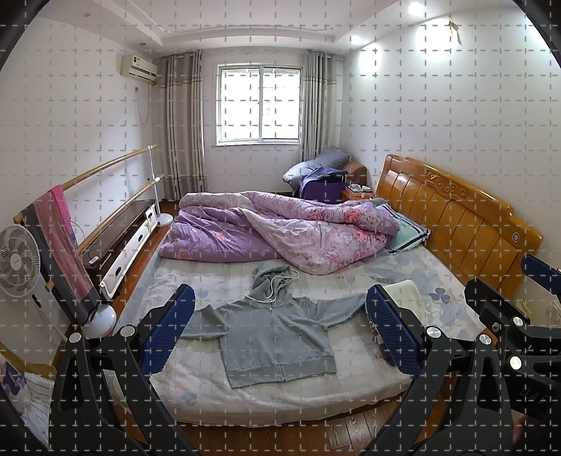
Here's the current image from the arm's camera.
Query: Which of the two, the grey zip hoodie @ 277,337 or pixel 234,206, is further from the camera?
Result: pixel 234,206
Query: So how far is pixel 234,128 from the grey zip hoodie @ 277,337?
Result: 3.48 meters
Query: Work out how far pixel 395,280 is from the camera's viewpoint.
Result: 1.09 meters
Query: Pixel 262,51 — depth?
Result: 2.75 meters
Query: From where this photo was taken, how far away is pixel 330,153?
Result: 3.21 meters
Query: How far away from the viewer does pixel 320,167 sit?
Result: 2.86 meters
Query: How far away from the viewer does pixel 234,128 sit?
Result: 3.41 meters
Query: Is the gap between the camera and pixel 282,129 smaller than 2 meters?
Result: no
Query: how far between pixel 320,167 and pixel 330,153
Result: 0.54 meters
